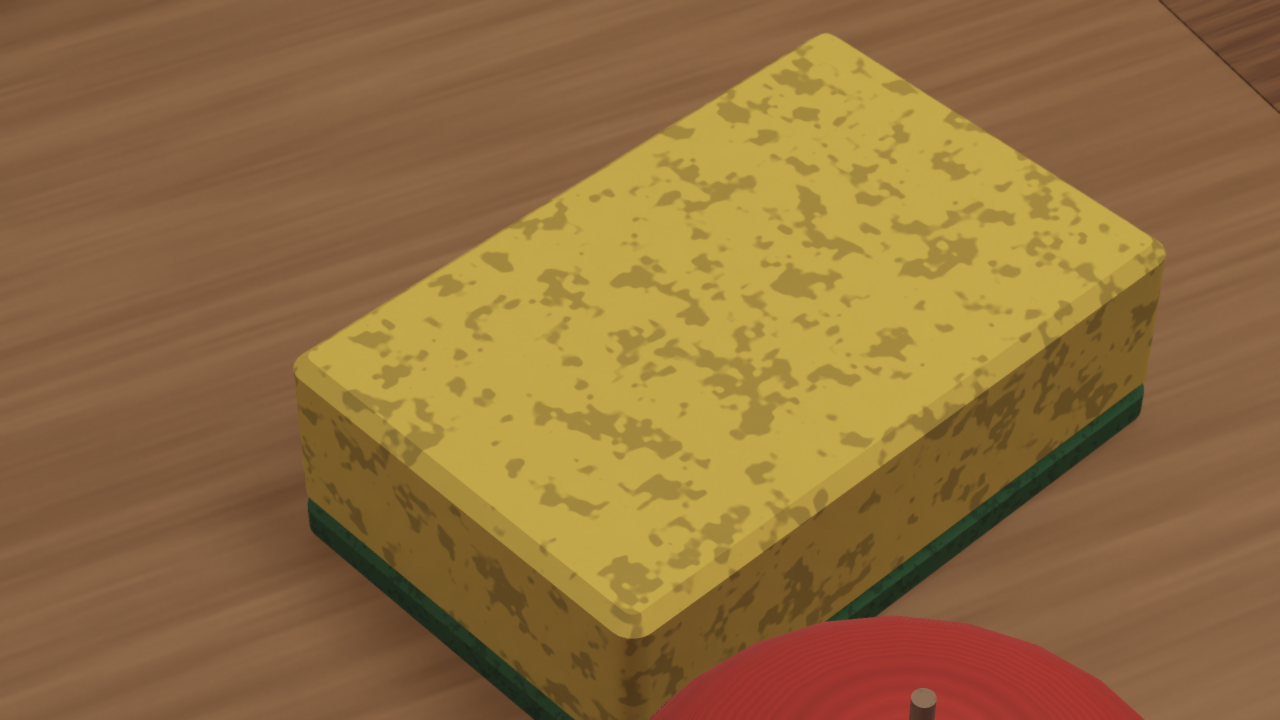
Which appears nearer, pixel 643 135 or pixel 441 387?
pixel 441 387

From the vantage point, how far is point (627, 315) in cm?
41.7

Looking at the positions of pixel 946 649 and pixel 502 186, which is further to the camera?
pixel 502 186

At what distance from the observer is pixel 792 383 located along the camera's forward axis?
0.408m

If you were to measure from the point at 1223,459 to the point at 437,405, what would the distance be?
4.46 inches

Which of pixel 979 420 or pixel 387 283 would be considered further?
pixel 387 283

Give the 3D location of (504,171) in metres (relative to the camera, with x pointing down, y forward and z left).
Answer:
(-0.029, 0.487, 0.021)

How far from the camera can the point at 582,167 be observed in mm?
487

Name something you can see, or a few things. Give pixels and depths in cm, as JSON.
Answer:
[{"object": "sponge", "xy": [726, 387], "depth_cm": 40.8}]

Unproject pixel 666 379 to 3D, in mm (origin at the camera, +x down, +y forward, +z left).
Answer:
(2, 409, -3)

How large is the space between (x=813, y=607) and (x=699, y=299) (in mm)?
43

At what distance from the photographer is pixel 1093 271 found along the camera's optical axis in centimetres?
42.3

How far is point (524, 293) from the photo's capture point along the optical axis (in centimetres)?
42.0

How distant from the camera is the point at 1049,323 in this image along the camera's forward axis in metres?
0.417

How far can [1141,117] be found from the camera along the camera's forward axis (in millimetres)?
496

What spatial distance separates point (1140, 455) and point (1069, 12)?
98mm

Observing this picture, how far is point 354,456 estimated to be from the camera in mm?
410
